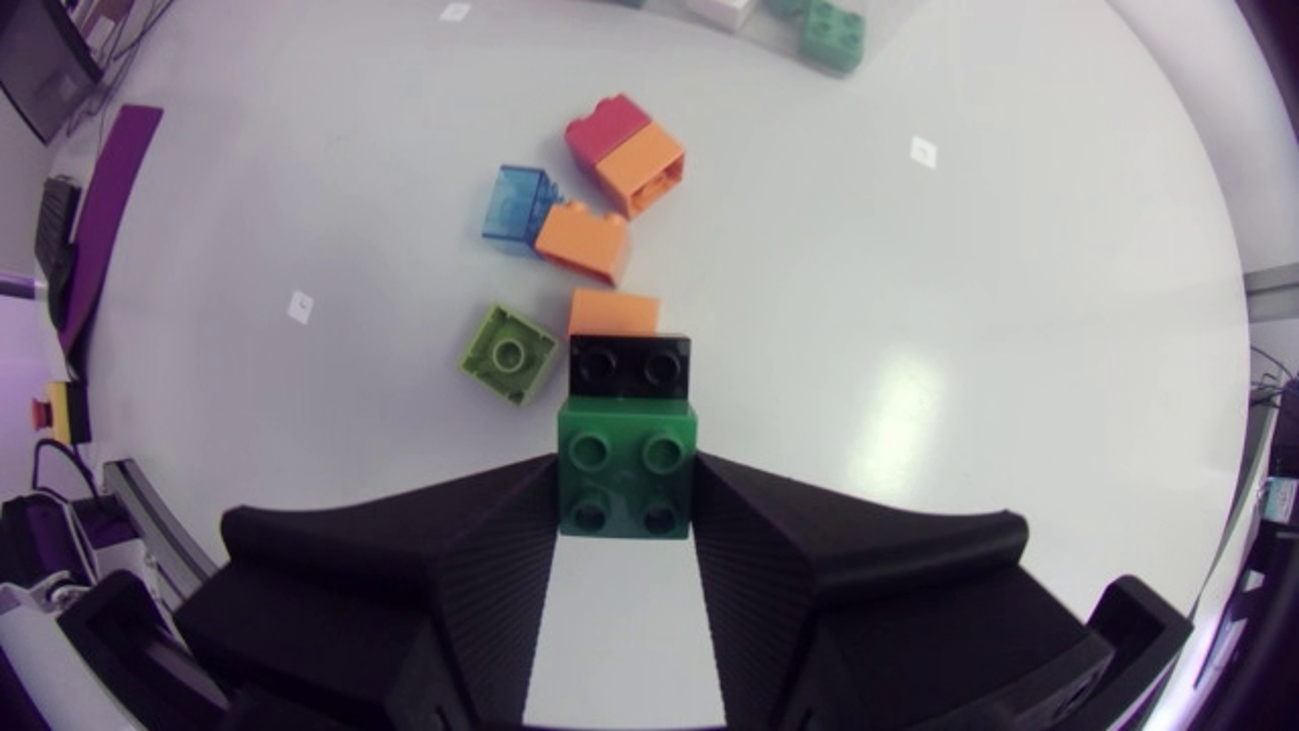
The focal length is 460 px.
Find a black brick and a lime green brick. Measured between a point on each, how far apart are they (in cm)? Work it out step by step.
Black brick: pixel (630, 368), depth ≈ 10.8 cm
Lime green brick: pixel (508, 348), depth ≈ 18.3 cm
Offset across the image ≈ 5.0 cm
Depth offset = 18.3 − 10.8 = 7.5 cm
Distance = √(offset across the image² + depth offset²) = √(5.0² + 7.5²) = 9.0 cm
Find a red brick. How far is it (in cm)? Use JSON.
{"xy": [605, 135], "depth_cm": 17.0}
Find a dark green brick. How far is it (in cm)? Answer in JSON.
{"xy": [630, 474], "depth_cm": 9.4}
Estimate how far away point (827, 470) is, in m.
0.187
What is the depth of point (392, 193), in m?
0.208
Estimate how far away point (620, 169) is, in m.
0.169
